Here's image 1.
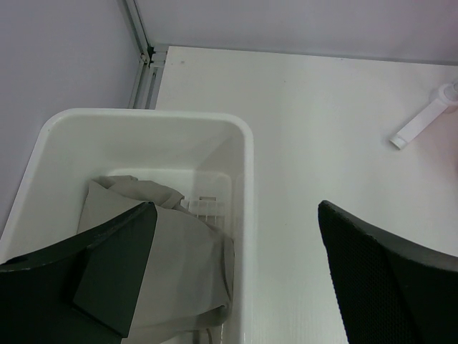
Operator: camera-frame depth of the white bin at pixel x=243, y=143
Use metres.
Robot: 0.361 m
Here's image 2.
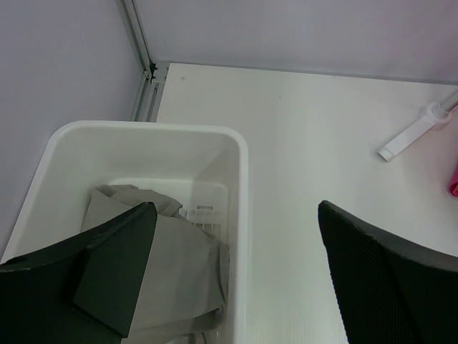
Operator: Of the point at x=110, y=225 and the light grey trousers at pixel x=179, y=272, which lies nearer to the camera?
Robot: The point at x=110, y=225
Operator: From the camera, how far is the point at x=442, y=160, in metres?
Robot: 0.577 m
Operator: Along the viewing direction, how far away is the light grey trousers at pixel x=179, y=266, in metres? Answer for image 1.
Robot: 0.357 m
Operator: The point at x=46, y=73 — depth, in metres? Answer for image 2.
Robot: 0.370 m
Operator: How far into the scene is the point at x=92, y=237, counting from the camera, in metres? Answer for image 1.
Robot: 0.096 m
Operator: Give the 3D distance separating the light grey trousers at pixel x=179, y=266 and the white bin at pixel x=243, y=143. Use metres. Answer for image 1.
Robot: 0.177 m
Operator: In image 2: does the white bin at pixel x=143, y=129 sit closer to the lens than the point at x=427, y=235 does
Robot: Yes
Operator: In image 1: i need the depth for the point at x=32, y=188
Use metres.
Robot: 0.332 m
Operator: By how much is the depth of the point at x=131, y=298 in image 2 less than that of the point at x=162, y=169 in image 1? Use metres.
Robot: 0.381 m
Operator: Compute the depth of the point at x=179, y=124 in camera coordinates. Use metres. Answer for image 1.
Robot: 0.382 m
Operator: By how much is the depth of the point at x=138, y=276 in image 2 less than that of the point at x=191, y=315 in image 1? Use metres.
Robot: 0.214 m
